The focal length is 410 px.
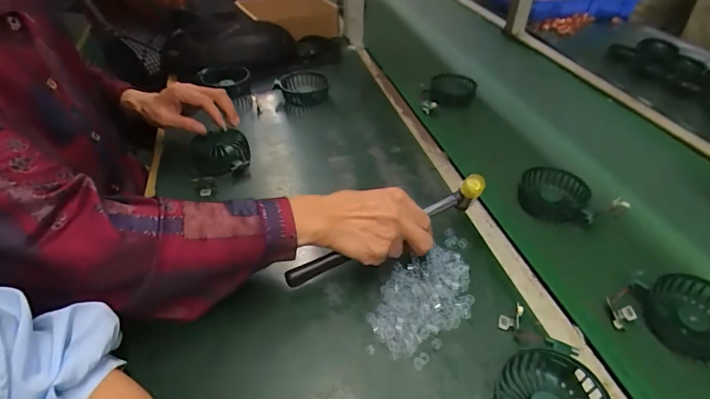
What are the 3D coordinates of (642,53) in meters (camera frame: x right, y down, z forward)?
(0.667, -0.338, 0.959)

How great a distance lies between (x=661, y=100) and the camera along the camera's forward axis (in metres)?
0.828

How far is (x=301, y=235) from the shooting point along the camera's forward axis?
42.3 cm

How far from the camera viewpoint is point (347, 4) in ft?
2.973

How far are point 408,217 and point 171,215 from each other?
0.227 meters

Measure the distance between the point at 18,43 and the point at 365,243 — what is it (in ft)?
1.523

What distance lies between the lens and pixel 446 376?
14.95 inches

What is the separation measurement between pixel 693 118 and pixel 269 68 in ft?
2.839

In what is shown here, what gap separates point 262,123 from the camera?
2.532 feet

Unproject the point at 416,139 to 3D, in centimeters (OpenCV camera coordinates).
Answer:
(10.2, -10.0, 68.7)

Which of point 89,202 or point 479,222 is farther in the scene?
point 479,222

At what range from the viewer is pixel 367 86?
32.40 inches

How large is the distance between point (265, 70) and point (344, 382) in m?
0.734

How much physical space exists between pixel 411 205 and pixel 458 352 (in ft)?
0.498

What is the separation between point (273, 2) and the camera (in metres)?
1.120

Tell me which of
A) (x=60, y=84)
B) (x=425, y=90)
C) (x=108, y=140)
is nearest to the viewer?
(x=60, y=84)

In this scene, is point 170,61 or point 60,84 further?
point 170,61

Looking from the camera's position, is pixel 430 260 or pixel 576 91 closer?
pixel 430 260

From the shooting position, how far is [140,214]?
1.199 ft

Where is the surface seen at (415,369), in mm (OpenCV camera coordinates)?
(57, 158, 384)

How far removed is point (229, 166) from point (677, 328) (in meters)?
0.567

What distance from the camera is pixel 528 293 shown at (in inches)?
17.44

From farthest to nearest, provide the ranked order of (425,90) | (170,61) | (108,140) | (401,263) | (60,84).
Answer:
(170,61) → (425,90) → (108,140) → (60,84) → (401,263)
